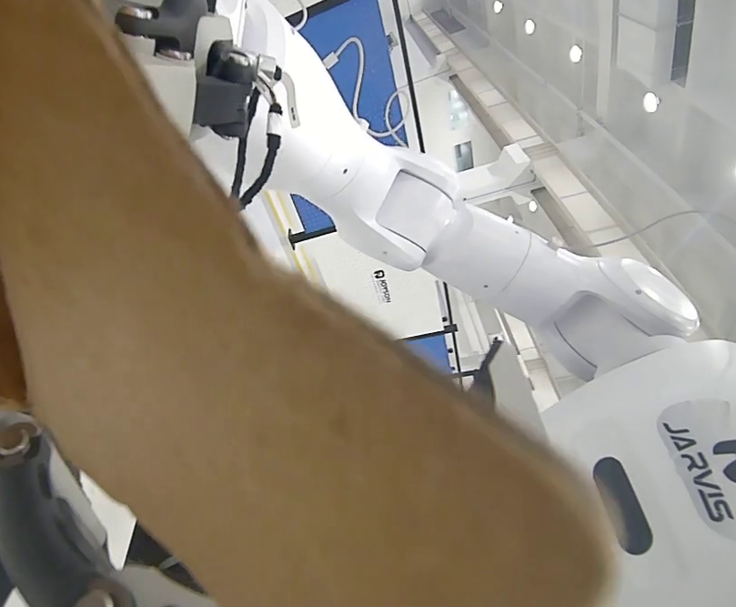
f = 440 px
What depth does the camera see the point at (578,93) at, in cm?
554.7 cm
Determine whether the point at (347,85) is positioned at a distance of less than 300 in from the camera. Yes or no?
Yes
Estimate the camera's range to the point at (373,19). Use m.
2.593 m
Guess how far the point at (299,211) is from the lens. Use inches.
133.1 in
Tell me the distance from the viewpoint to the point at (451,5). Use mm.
6352 mm
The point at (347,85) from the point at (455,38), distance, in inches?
173.6 in
